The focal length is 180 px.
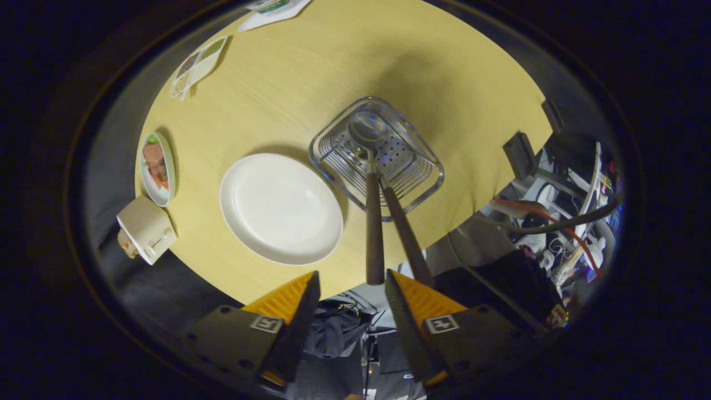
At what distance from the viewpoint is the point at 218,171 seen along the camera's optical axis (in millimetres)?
239

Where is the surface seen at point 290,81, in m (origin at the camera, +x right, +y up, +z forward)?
(-0.092, 0.194, 0.174)

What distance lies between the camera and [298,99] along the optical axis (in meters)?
0.19

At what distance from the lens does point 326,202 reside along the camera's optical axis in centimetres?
25.2

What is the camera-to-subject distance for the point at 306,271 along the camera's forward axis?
13.55 inches

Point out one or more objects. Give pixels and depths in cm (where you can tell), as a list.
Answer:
- white plate (280, 206): 26.4 cm
- spoon (373, 222)
- wire cutlery holder (377, 153)
- round wooden table (311, 72)
- cream box (146, 229)

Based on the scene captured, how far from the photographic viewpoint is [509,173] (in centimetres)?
22.5

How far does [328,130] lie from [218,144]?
19.3 cm

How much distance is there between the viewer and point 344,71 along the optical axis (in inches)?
6.61

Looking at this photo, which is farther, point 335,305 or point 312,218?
point 335,305

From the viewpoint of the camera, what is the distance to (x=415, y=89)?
17.6cm

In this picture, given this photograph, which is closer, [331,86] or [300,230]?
[331,86]

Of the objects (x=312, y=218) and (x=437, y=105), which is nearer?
(x=437, y=105)

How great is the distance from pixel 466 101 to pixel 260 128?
291 millimetres

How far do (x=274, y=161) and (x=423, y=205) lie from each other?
0.737ft

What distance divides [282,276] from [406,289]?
342 mm

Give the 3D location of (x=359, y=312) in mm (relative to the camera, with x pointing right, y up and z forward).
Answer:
(-1, -628, 800)

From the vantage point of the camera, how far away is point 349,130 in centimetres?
20.5
